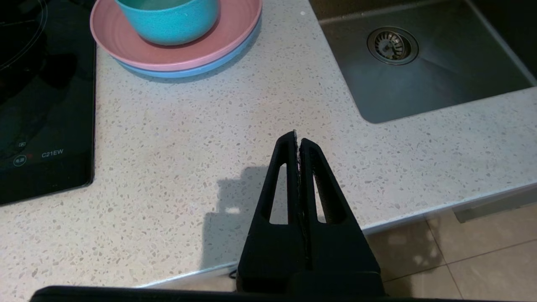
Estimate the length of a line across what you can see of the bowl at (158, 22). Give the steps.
Actual span ≈ 8.9 cm
Edges: (129, 22), (214, 22)
Span in pixels = 214 − 129 = 85 px
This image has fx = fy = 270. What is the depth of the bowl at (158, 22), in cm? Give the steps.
Distance = focal length × actual span / span in pixels = 270 × 8.9 / 85 = 28.3 cm
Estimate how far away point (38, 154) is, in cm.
28.2
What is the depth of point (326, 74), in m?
0.322
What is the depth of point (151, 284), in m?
0.228
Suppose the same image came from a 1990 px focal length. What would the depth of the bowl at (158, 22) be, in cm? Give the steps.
Distance = focal length × actual span / span in pixels = 1990 × 8.9 / 85 = 208.4 cm
